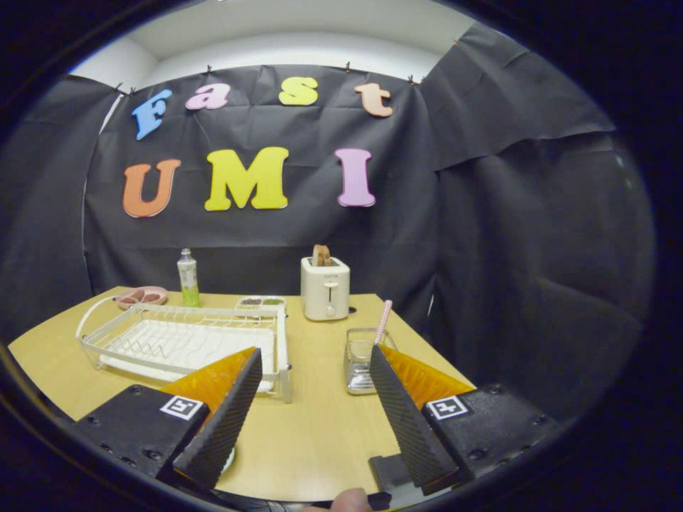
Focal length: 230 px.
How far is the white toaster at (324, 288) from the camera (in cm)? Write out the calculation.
True span ≈ 12.7 cm
Endpoints: (301, 288), (348, 288)
Span in pixels = 348 - 301 = 47 px
Distance from the camera = focal length * true span / span in pixels = 230 * 12.7 / 47 = 62.1 cm
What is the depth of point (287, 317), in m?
0.64
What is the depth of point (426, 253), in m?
1.02
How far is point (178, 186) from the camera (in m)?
0.79
